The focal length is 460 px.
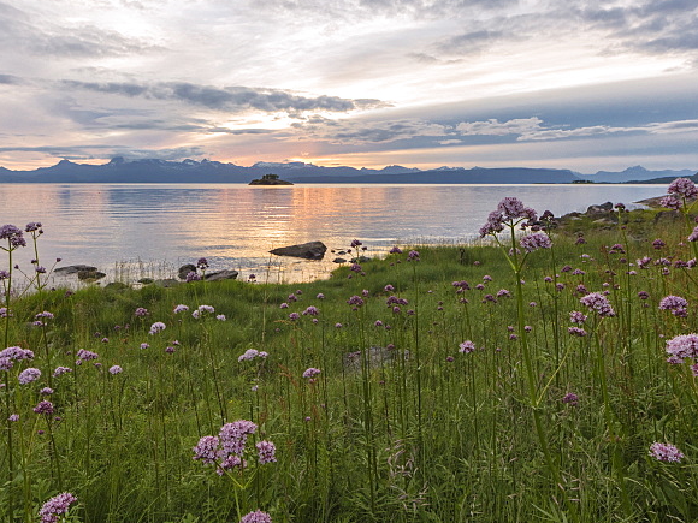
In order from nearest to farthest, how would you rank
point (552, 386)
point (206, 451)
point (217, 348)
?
point (206, 451), point (552, 386), point (217, 348)

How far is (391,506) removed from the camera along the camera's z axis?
11.9 feet

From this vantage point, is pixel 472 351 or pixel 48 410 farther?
pixel 472 351

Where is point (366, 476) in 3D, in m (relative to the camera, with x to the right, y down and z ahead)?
(0.10, 1.61, 3.72)

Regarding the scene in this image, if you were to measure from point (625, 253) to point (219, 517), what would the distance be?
16.7 feet

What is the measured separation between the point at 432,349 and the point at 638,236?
16710mm

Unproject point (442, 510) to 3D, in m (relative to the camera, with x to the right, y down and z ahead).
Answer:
(0.63, 1.75, 3.59)

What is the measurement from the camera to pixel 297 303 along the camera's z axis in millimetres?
12771

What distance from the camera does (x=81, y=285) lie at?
1853 cm

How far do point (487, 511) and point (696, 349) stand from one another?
1959 mm

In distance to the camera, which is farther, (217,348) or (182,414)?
(217,348)

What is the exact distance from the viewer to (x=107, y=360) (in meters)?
8.48

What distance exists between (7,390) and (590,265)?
10479mm

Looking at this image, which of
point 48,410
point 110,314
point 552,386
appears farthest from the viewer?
point 110,314

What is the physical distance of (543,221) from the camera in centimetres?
345

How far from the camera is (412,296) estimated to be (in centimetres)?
1318

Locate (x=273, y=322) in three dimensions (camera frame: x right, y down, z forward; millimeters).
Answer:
(-1987, 1508, 11755)

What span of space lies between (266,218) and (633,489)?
199 feet

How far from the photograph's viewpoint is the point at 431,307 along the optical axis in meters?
11.1

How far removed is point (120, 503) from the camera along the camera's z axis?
343 cm

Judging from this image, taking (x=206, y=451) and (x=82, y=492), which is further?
(x=82, y=492)

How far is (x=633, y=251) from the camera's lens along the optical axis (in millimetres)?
11678

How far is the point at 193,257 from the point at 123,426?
25293mm
